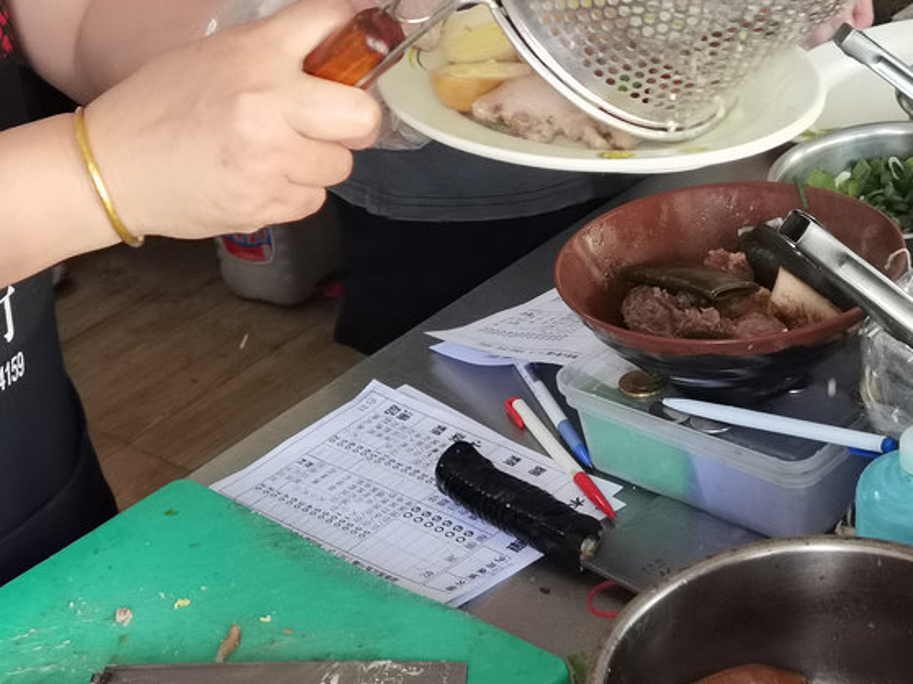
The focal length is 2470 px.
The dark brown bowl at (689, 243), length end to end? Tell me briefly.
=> around 17.6 centimeters
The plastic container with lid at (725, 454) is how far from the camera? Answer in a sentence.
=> The plastic container with lid at (725, 454) sits about 113.0 centimeters away.
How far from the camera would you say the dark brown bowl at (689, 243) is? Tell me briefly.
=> Roughly 125.7 centimeters.
